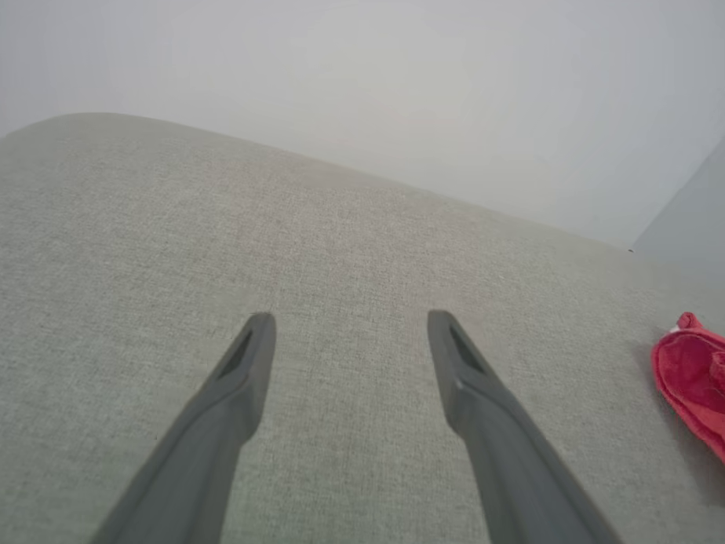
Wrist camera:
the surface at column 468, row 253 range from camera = 325 mm
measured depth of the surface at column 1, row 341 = 177 mm
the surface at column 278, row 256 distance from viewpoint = 264 mm
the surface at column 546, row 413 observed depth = 220 mm
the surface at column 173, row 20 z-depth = 515 mm
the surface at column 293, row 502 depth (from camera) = 161 mm
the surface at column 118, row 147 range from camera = 342 mm
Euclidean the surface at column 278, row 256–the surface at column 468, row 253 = 159 mm
